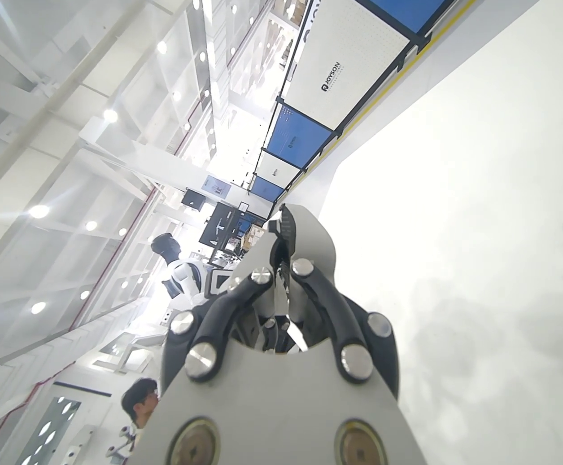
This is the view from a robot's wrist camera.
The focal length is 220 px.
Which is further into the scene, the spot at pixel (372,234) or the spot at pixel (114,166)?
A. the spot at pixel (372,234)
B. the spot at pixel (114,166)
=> B
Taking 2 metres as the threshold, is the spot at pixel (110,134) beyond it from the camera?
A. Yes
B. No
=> A
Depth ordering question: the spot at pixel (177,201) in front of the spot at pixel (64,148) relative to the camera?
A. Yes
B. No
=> B
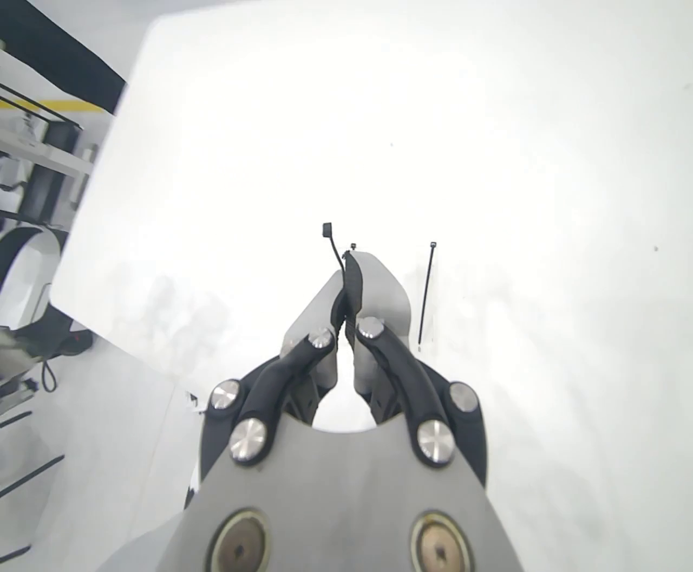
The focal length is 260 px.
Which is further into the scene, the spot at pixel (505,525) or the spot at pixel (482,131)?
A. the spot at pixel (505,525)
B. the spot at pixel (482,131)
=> B
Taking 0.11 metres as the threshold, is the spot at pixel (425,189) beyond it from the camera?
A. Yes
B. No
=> A
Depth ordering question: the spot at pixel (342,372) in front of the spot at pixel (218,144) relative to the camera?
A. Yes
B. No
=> A
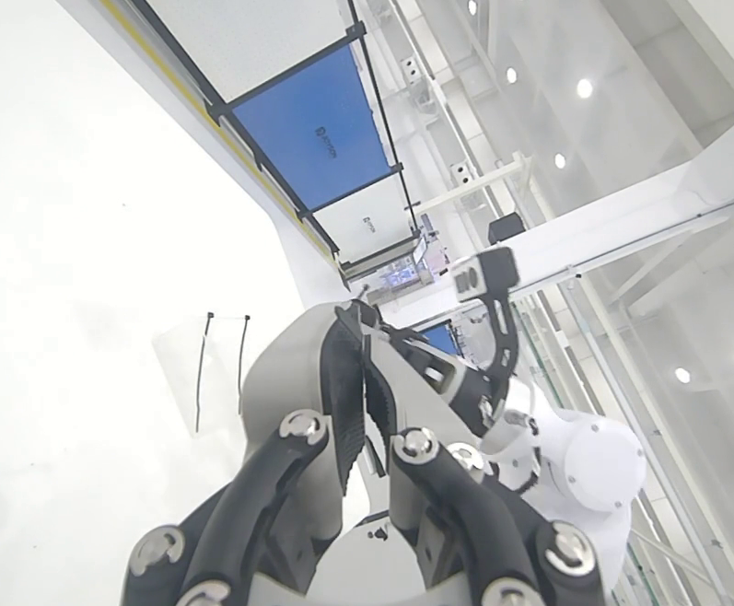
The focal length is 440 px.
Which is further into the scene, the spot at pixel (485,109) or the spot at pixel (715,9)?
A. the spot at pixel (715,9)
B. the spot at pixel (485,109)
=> B
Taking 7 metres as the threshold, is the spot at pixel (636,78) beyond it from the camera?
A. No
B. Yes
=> A
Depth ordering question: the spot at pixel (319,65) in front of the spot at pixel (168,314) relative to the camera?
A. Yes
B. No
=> B
